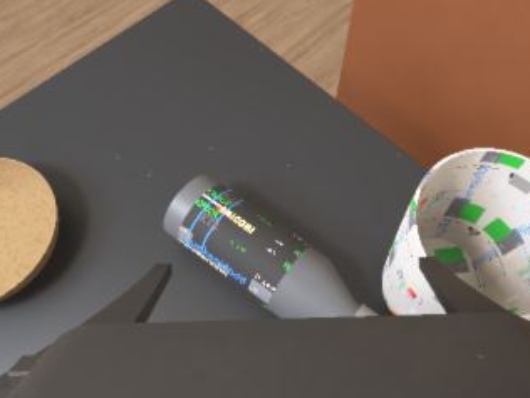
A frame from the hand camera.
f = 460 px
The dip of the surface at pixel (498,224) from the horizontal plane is 86 degrees.
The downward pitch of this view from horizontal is 65 degrees.
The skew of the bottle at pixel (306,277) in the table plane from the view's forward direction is 49 degrees.
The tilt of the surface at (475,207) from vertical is 4 degrees.
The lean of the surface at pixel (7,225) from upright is 90 degrees.
